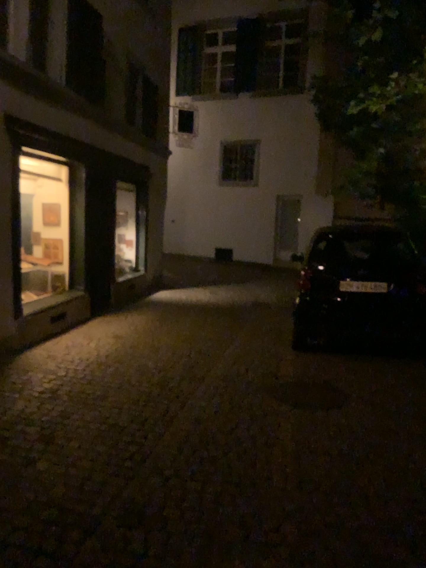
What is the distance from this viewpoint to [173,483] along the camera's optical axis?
2832mm

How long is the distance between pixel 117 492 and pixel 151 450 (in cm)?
53

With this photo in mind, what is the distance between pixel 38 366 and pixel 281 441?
2.60 metres

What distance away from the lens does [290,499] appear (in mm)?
2695

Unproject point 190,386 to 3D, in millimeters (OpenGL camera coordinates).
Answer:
(-201, -1022, -4512)

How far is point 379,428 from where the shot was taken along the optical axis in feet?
11.9

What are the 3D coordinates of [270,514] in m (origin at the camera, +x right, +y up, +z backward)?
(0.31, -1.26, -2.55)

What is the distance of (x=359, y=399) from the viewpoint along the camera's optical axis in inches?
166

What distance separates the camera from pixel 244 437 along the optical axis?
3.46 m

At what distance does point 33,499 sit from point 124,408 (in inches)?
51.9

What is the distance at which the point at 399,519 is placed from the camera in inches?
98.4

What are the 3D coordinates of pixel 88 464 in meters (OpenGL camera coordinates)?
(-0.77, -1.17, -3.00)

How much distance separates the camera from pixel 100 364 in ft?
16.2

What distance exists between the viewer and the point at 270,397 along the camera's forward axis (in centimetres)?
428

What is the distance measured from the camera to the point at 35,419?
3.55m
